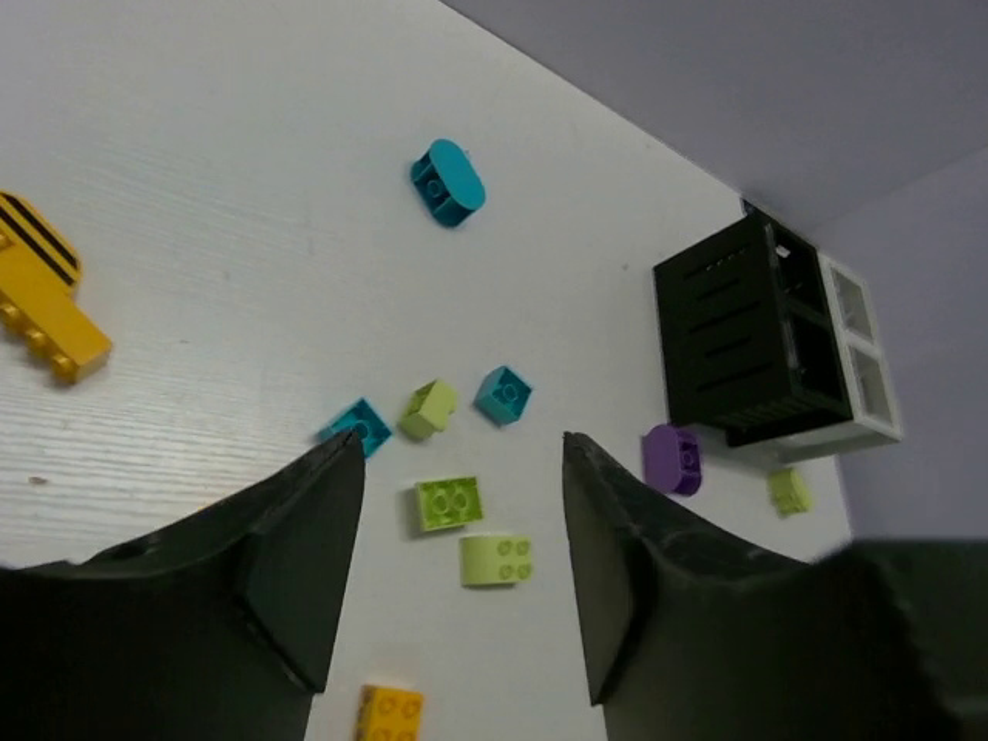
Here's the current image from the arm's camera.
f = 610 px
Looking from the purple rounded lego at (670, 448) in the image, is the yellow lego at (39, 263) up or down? Up
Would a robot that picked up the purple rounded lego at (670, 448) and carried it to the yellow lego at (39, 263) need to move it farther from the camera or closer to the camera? Closer
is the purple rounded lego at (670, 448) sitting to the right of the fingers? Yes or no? Yes
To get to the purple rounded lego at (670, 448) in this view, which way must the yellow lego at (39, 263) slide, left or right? Right
